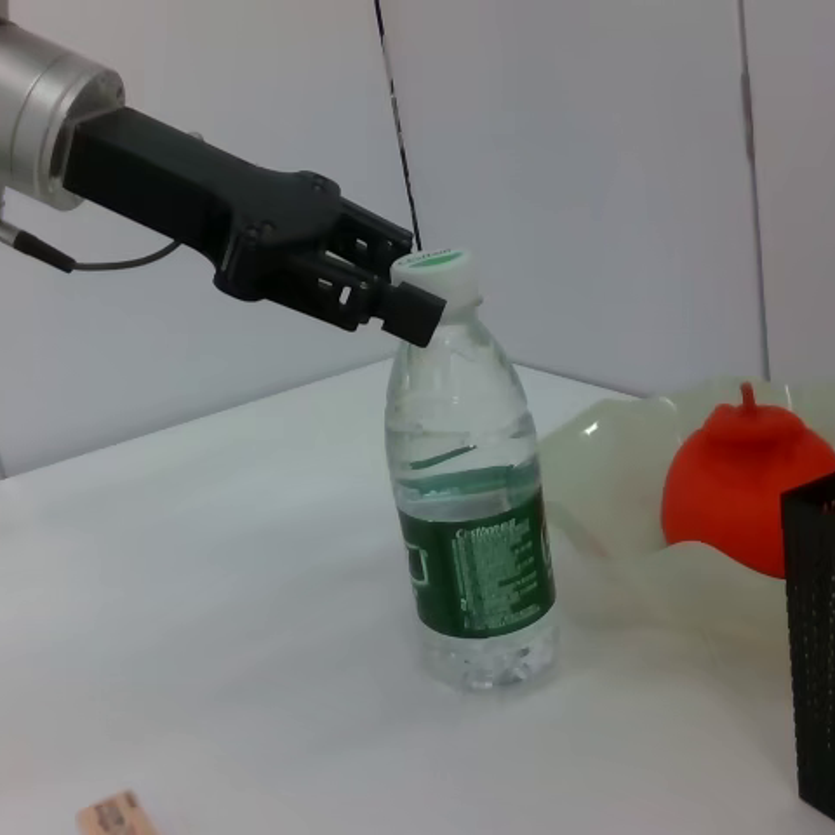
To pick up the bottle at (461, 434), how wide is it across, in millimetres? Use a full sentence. From the image, the width of the bottle at (461, 434) is estimated at 60 millimetres.
